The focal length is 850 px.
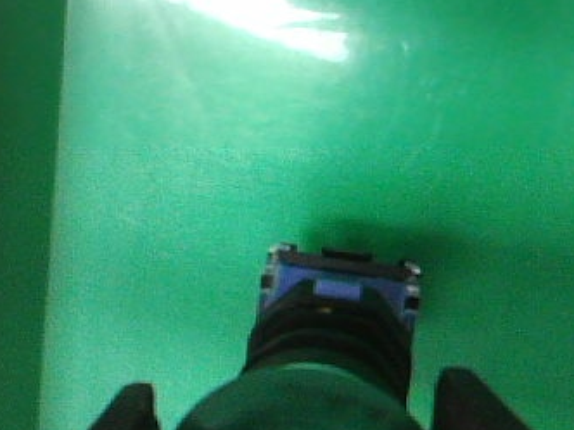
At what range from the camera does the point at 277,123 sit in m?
0.187

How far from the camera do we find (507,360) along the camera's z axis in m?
0.197

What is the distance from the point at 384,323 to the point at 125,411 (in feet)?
0.210

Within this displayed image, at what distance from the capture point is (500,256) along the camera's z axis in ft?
0.624

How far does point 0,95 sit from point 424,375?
113mm

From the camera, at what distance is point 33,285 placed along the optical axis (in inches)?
7.88

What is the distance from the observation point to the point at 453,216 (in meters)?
0.189

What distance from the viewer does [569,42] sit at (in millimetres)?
176

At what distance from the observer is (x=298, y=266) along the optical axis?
6.66 inches

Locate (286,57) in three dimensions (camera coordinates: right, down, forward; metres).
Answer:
(0.000, -0.034, 0.183)

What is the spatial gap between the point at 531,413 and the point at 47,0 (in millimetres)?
143

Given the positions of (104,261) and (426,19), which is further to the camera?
(104,261)

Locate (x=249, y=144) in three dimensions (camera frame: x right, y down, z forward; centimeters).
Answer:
(-0.8, -1.6, 18.9)

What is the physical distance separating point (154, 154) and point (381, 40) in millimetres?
56

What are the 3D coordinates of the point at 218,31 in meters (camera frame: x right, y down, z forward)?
(-0.015, -0.039, 0.183)

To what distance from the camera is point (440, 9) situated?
0.177 metres

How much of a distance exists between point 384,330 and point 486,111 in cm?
5.7

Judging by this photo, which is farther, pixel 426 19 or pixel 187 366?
pixel 187 366

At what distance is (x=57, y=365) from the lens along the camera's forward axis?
0.209 meters

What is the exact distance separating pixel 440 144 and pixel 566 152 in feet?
0.087
